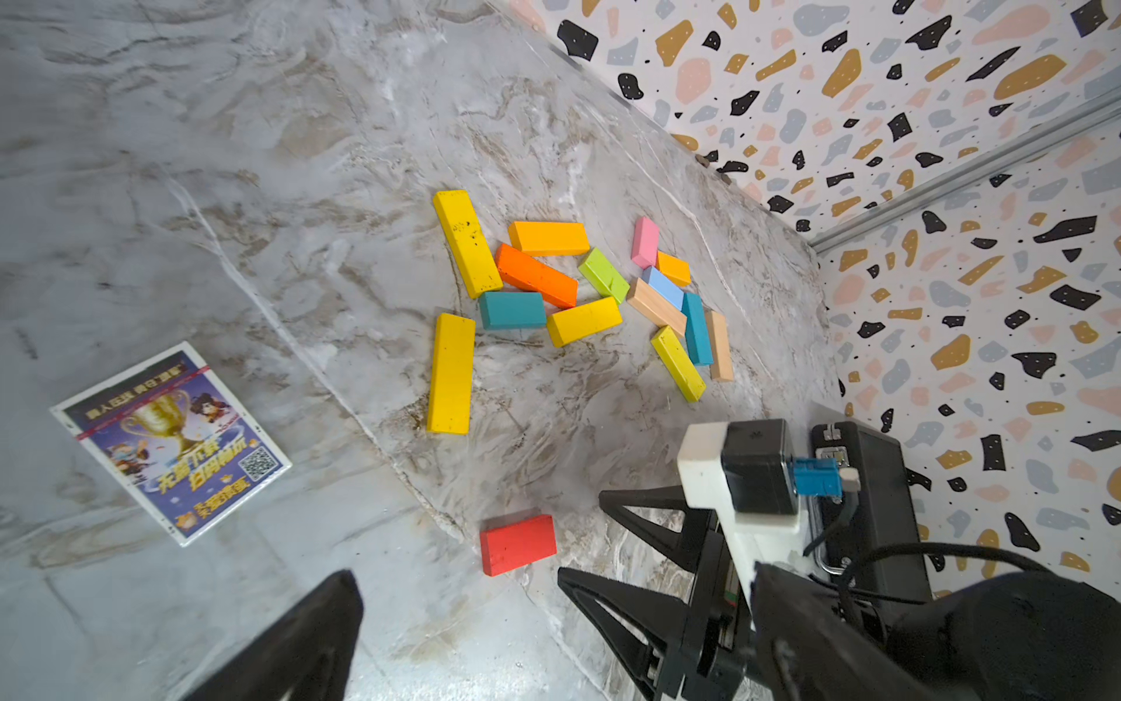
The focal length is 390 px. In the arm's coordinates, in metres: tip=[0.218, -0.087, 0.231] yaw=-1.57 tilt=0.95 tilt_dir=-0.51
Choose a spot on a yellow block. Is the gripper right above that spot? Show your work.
Yellow block: pixel (469, 244)
Spot straight below the gripper: (368, 535)
Offset right in the image: about 0.049 m
Offset up in the image: about 0.224 m
Image right, in the arm's axes = (cos(yaw), sin(yaw)) = (cos(-1.57), sin(-1.57)) = (0.001, -1.000)
Image up, in the arm's axes = (-sin(yaw), cos(yaw)) = (1.000, 0.001)
Move = offset right * image right + offset up * image up = 0.049 * (0.001, -1.000) + 0.224 * (1.000, 0.001) = (0.224, -0.049) m
New position = tip + move = (0.218, -0.087) + (0.224, -0.049) = (0.442, -0.136) m
Length of the move = sqrt(0.224^2 + (-0.049)^2) = 0.229 m
Lined up (within 0.02 m)? 0.229 >= 0.02, so no
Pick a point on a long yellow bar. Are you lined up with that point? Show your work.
Long yellow bar: pixel (671, 351)
Spot straight below the gripper: (368, 535)
Offset right in the image: about 0.307 m
Offset up in the image: about 0.179 m
Image right, in the arm's axes = (cos(yaw), sin(yaw)) = (cos(-1.57), sin(-1.57)) = (0.001, -1.000)
Image up, in the arm's axes = (-sin(yaw), cos(yaw)) = (1.000, 0.001)
Move = offset right * image right + offset up * image up = 0.307 * (0.001, -1.000) + 0.179 * (1.000, 0.001) = (0.179, -0.307) m
New position = tip + move = (0.218, -0.087) + (0.179, -0.307) = (0.397, -0.394) m
Length of the move = sqrt(0.179^2 + (-0.307)^2) = 0.355 m
Lined up (within 0.02 m)? 0.355 >= 0.02, so no
